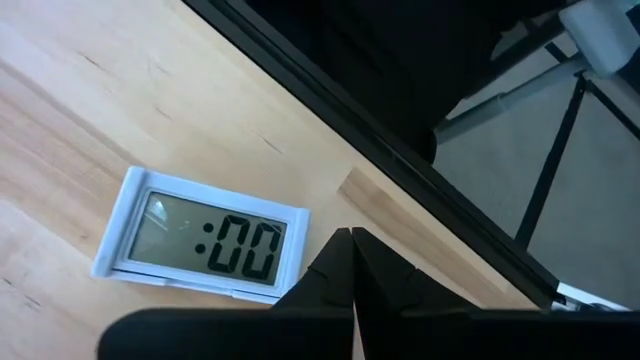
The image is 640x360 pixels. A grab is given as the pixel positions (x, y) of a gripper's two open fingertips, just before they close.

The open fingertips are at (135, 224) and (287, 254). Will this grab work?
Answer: No

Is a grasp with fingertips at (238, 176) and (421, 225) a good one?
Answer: No

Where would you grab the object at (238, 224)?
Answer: [[189, 326], [233, 167]]

